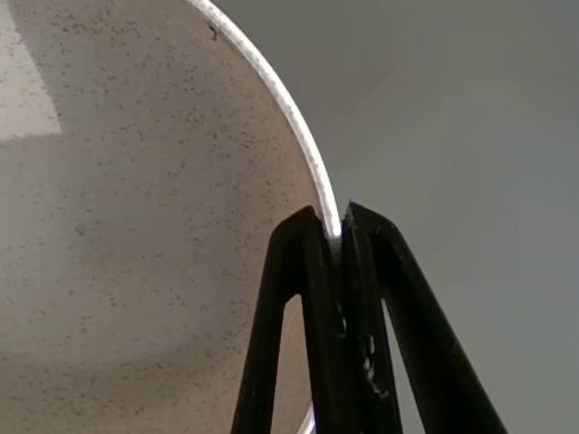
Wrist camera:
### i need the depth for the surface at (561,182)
0.229m

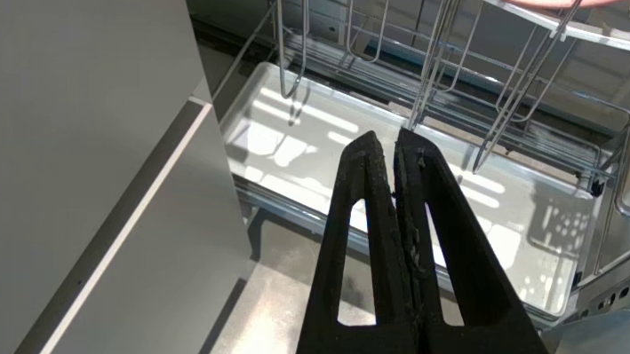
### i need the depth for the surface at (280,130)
0.734m

